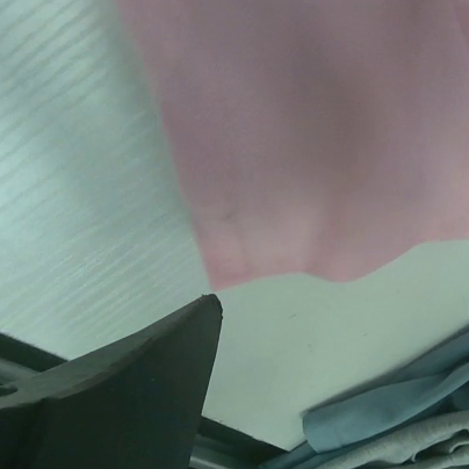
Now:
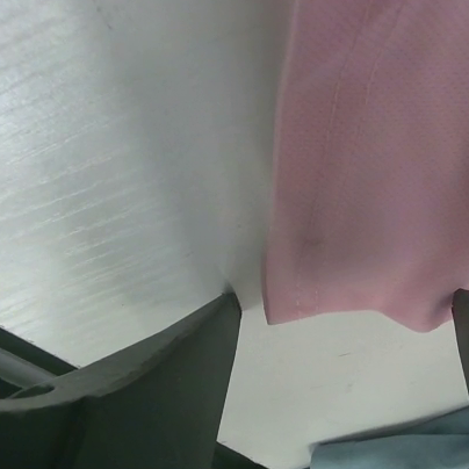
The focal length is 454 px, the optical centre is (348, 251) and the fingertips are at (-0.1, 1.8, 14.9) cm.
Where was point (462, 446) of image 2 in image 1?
[427, 385]
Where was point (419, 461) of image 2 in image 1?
[392, 406]
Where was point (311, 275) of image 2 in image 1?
[236, 246]
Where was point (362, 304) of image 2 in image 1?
[287, 267]
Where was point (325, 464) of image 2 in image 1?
[314, 427]
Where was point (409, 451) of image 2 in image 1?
[383, 399]
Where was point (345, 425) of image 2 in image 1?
[325, 387]
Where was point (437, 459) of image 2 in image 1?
[406, 401]
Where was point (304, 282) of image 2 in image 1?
[232, 253]
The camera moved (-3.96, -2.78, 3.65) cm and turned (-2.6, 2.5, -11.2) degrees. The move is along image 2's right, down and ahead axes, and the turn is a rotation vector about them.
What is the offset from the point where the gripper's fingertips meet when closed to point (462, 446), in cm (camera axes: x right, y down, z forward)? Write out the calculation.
Same point in image 1: (427, 385)
Lens distortion: small
Corrected for the turn = (427, 385) rotated by (2.6, -2.5, 11.2) degrees = (381, 373)
Parallax in x = 381 - 462 = -81 px
Pixels from centre = 381 - 348 = 33 px
Depth = (focal length * move right - pixels from centre * move ahead) / parallax = (454 * (-3.96) - 33 * 3.65) / (-81) = (-1797.84 - 120.45) / (-81) = -1918.29 / (-81) = 23.7 cm
Right of the camera = (x - centre x) * depth / focal length = (462 - 348) * 23.7 / 454 = 6.0 cm
Down from the camera = (y - centre y) * depth / focal length = (446 - 251) * 23.7 / 454 = 10.2 cm
From the fingertips = (right, down, depth) - fingertips = (6.0, 10.2, 23.7) - (-0.1, 1.8, 14.9) = (6.1, 8.4, 8.8) cm
Between the fingers? no
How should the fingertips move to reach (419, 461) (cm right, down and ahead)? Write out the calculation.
Same point in image 1: (392, 406)
Lens distortion: small
Corrected for the turn = (392, 406) rotated by (2.6, -2.5, 11.2) degrees = (343, 387)
Parallax in x = 343 - 419 = -76 px
Pixels from centre = 343 - 348 = -5 px
Depth = (focal length * move right - pixels from centre * move ahead) / parallax = (454 * (-3.96) - (-5) * 3.65) / (-76) = (-1797.84 - (-18.25)) / (-76) = -1779.59 / (-76) = 23.4 cm
Right of the camera = (x - centre x) * depth / focal length = (419 - 348) * 23.4 / 454 = 3.7 cm
Down from the camera = (y - centre y) * depth / focal length = (461 - 251) * 23.4 / 454 = 10.8 cm
From the fingertips = (right, down, depth) - fingertips = (3.7, 10.8, 23.4) - (-0.1, 1.8, 14.9) = (3.8, 9.0, 8.5) cm
Between the fingers? no
